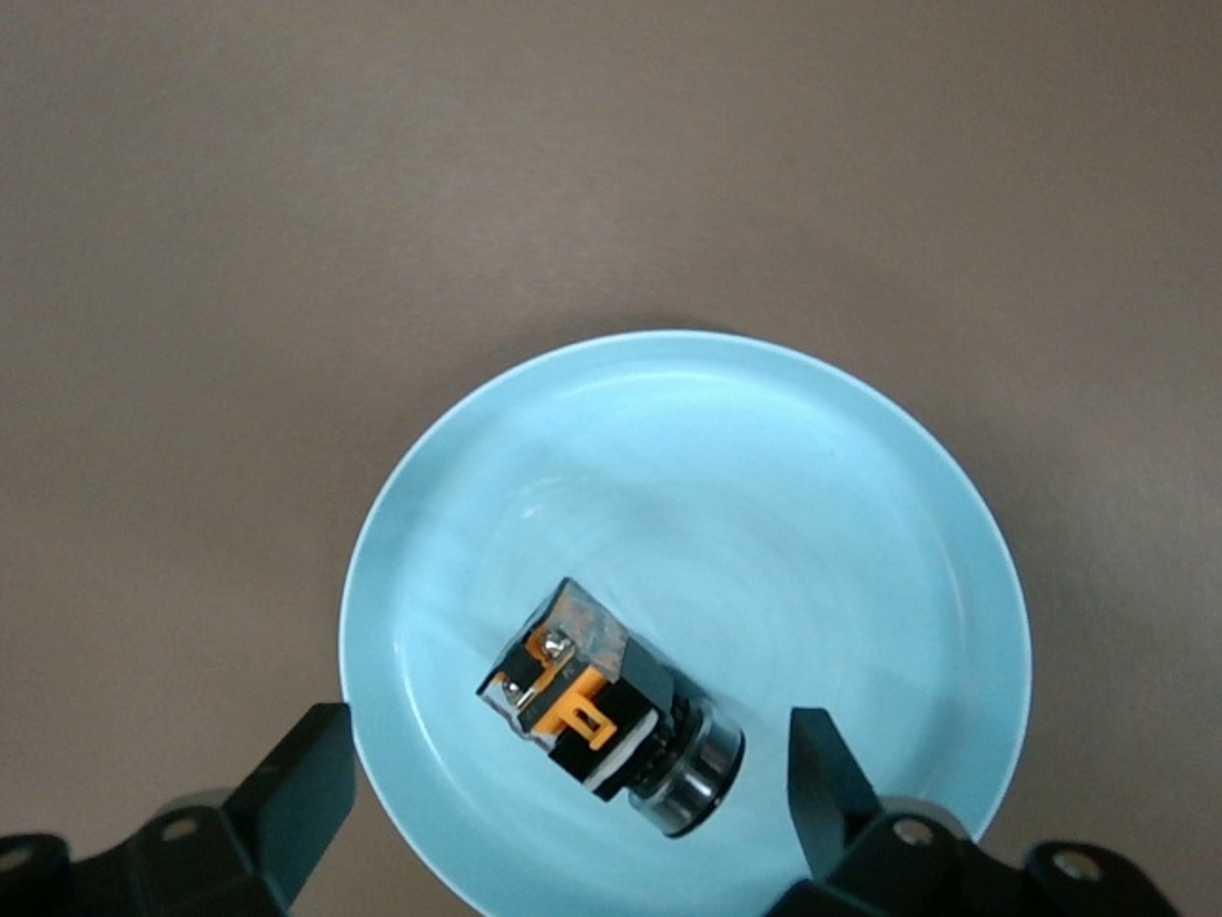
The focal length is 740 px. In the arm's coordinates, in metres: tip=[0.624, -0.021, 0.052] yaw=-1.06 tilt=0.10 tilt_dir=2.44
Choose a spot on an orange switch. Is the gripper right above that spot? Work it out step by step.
Orange switch: pixel (608, 715)
Spot straight below the gripper: (584, 703)
Error right in the picture ≈ 0.006 m
Error up in the picture ≈ -0.003 m
Picture right, in the arm's axes = (cos(yaw), sin(yaw)) = (cos(-1.06), sin(-1.06)) = (0.489, -0.872)
Picture up, in the arm's axes = (-sin(yaw), cos(yaw)) = (0.872, 0.489)
Move = error right × picture right + error up × picture up = 0.006 × (0.489, -0.872) + (-0.003) × (0.872, 0.489) = (0.000, -0.007) m
New position = tip + move = (0.624, -0.021) + (0.000, -0.007) = (0.624, -0.028) m
Distance to move = √(0.000² + (-0.007)²) = 0.007 m
Lined up (within 0.02 m)? 0.007 < 0.02, so yes
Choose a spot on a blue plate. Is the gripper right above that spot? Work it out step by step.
Blue plate: pixel (802, 497)
Spot straight below the gripper: (584, 703)
Error right in the picture ≈ 0.058 m
Error up in the picture ≈ 0.048 m
Picture right, in the arm's axes = (cos(yaw), sin(yaw)) = (cos(-1.06), sin(-1.06)) = (0.489, -0.872)
Picture up, in the arm's axes = (-sin(yaw), cos(yaw)) = (0.872, 0.489)
Move = error right × picture right + error up × picture up = 0.058 × (0.489, -0.872) + 0.048 × (0.872, 0.489) = (0.070, -0.027) m
New position = tip + move = (0.624, -0.021) + (0.070, -0.027) = (0.694, -0.048) m
Distance to move = √(0.070² + (-0.027)²) = 0.075 m
Lined up (within 0.02 m)? 0.075 ≥ 0.02, so no
